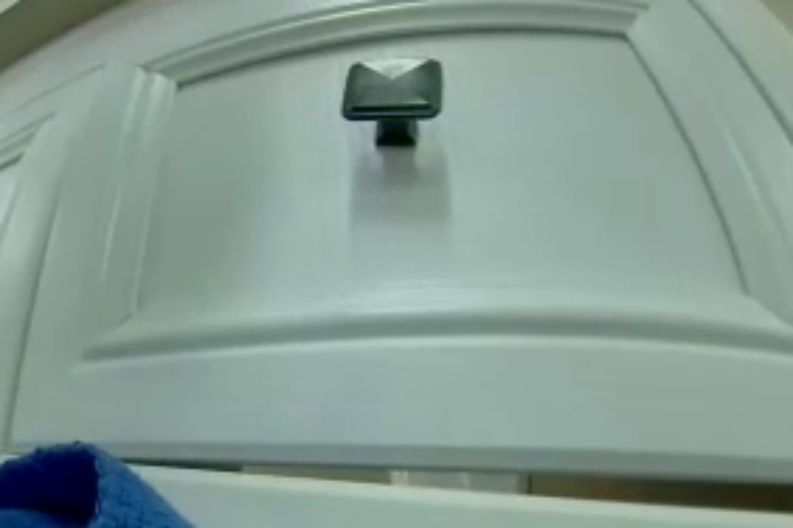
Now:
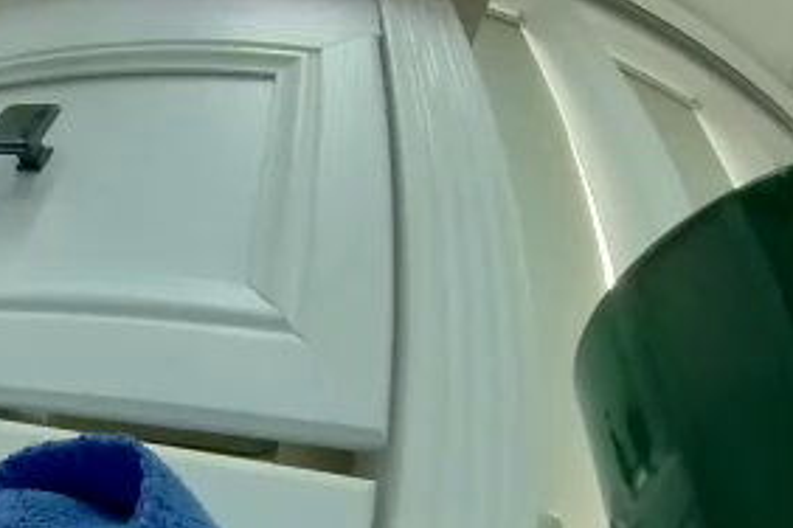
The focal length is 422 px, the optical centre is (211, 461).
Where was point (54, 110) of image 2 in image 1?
[435, 65]
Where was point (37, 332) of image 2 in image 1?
[555, 367]
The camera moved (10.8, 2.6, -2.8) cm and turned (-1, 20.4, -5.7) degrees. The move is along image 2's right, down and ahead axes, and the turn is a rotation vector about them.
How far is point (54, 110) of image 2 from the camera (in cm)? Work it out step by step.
In image 1: (435, 65)
Lens distortion: too large to triangulate
Estimated depth: about 13.9 cm
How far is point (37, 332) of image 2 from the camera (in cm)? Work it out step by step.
In image 1: (555, 367)
Lens distortion: too large to triangulate
Estimated depth: about 13.4 cm
